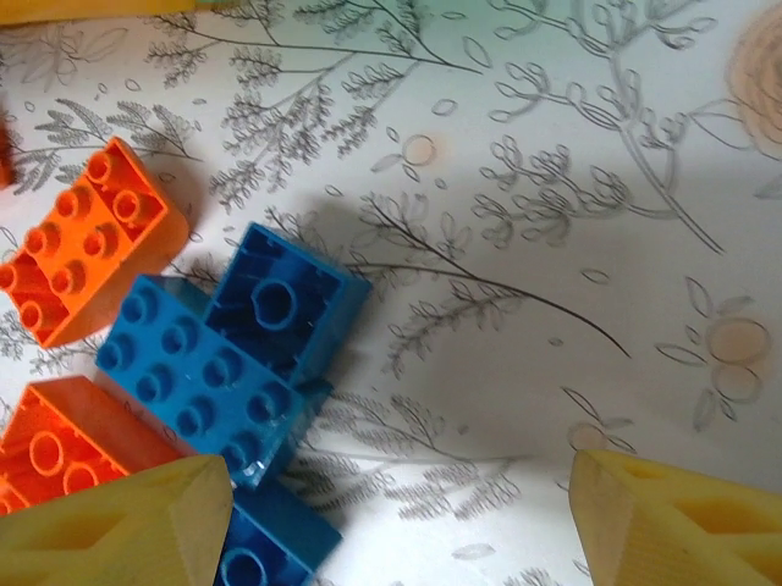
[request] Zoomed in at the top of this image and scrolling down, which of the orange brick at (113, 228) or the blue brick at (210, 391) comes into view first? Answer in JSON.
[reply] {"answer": "the orange brick"}
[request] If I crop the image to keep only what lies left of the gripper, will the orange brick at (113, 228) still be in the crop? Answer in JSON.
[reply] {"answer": "yes"}
